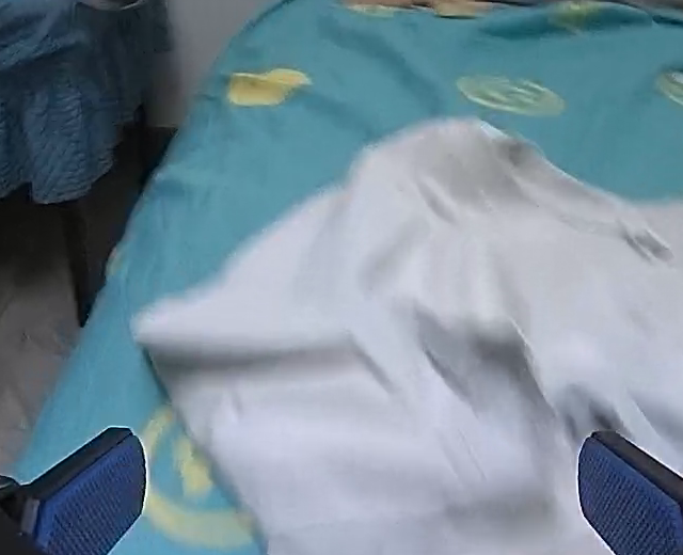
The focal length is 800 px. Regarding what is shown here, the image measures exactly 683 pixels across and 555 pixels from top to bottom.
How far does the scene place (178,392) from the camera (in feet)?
0.984

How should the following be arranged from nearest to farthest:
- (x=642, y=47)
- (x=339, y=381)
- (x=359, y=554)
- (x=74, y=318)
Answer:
(x=359, y=554), (x=339, y=381), (x=642, y=47), (x=74, y=318)

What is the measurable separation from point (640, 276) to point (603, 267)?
18 millimetres

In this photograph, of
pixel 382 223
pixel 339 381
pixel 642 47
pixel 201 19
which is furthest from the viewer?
pixel 201 19

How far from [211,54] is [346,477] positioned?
102.6 cm

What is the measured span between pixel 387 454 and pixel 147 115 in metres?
1.065

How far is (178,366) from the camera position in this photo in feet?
0.991

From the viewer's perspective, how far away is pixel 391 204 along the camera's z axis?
368 mm

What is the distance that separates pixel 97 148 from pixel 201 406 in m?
0.637

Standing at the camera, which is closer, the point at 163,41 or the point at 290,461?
the point at 290,461

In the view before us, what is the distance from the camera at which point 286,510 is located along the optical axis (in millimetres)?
243

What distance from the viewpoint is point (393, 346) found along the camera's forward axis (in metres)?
0.302

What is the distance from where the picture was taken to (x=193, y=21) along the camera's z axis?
3.778 ft

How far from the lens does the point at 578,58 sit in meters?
0.609

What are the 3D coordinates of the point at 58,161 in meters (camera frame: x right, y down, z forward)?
(-0.311, -0.125, 0.827)

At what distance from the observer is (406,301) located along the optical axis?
0.325 meters

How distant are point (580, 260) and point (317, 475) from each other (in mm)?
176

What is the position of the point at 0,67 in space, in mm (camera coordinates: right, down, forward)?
(-356, -215, 753)

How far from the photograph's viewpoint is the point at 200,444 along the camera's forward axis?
0.282 m

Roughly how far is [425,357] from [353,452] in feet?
0.175

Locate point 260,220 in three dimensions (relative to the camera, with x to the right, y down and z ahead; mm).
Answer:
(-42, -30, 412)

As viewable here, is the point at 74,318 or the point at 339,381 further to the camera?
the point at 74,318
